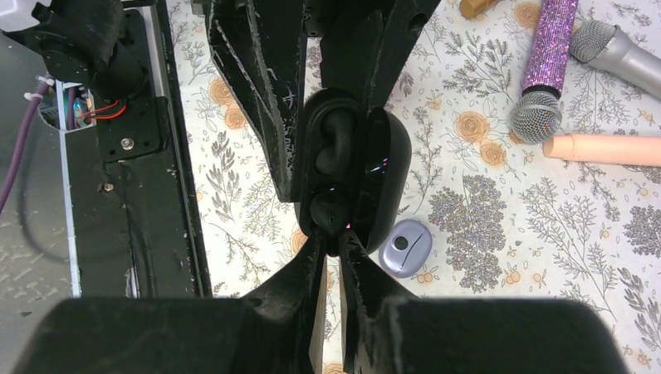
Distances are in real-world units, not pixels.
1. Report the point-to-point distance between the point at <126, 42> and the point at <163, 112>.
The point at <126, 42> and the point at <163, 112> are 110 millimetres apart.
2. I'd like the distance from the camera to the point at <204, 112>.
Judging by eye, the point at <204, 112> is 437 millimetres from the camera.
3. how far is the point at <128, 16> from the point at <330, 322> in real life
From the point at <330, 322> to the point at <128, 16> it is 457 millimetres.
